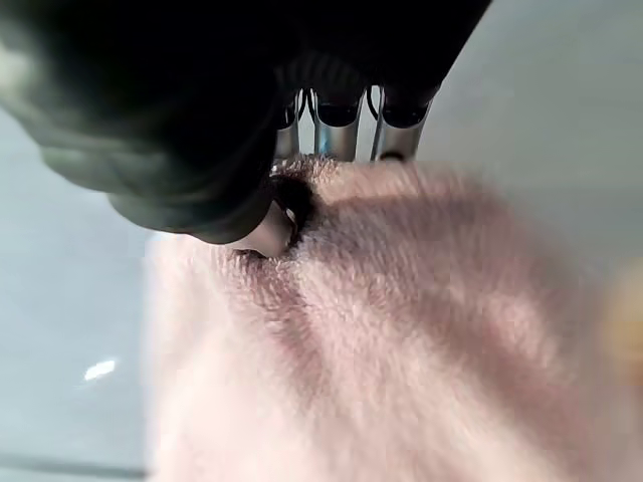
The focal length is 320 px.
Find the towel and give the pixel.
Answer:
(402, 322)

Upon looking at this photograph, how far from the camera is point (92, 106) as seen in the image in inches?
1.80

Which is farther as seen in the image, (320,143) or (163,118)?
(320,143)

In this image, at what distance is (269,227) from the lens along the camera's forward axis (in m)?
0.11

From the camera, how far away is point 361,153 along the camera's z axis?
29.6 cm

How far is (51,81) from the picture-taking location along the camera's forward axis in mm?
41

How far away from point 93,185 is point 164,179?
0.055ft

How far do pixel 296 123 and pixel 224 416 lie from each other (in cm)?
14.7

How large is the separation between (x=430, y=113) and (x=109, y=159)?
11.49 inches

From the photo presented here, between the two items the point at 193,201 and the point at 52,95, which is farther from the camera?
the point at 193,201

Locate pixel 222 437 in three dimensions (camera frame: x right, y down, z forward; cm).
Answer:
(-4.5, 9.6, 17.0)

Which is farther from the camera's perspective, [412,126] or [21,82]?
[412,126]

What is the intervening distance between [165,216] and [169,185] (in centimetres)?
1.4

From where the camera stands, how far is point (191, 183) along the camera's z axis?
0.07 meters

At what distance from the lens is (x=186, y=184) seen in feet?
0.21

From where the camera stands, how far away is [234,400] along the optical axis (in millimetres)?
155

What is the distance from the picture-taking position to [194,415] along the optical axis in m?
0.18

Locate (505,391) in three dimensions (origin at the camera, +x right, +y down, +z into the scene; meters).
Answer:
(0.090, 0.060, 0.143)
